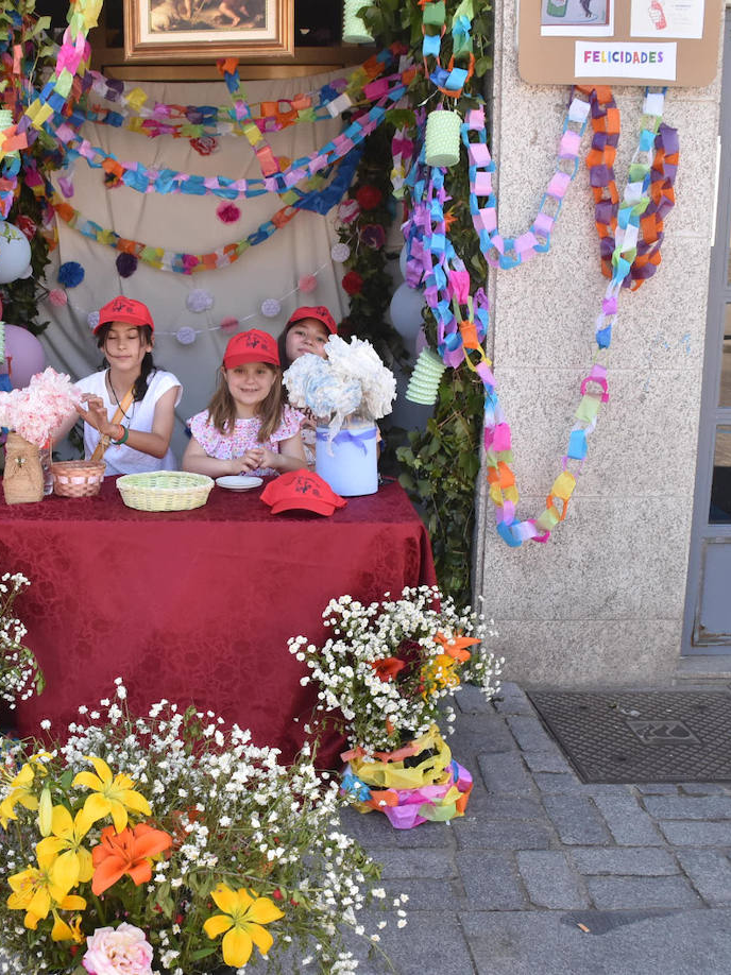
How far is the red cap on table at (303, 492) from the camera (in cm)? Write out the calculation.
Edge pixels: (260, 497), (346, 500)
Physical size ≈ 28.7 cm
Size in the image = √((346 - 260)² + (500 - 497)²) = 86 px
Focal length ≈ 1040 px
Distance = focal length × physical size / size in the image = 1040 × 28.7 / 86 = 347.1 cm
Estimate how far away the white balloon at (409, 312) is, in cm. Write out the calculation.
Edge pixels: (420, 291), (407, 347)
Physical size ≈ 25.8 cm
Size in the image = √((420 - 407)² + (347 - 291)²) = 57 px
Distance = focal length × physical size / size in the image = 1040 × 25.8 / 57 = 470.7 cm
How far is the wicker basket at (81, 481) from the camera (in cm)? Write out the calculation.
Edge pixels: (49, 469), (105, 469)
Physical size ≈ 19.7 cm
Size in the image = 105 - 49 = 56 px
Distance = focal length × physical size / size in the image = 1040 × 19.7 / 56 = 365.9 cm
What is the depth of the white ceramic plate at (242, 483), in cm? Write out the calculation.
Edge pixels: (215, 484), (263, 481)
Physical size ≈ 17.9 cm
Size in the image = √((263 - 215)² + (484 - 481)²) = 48 px
Distance = focal length × physical size / size in the image = 1040 × 17.9 / 48 = 387.8 cm
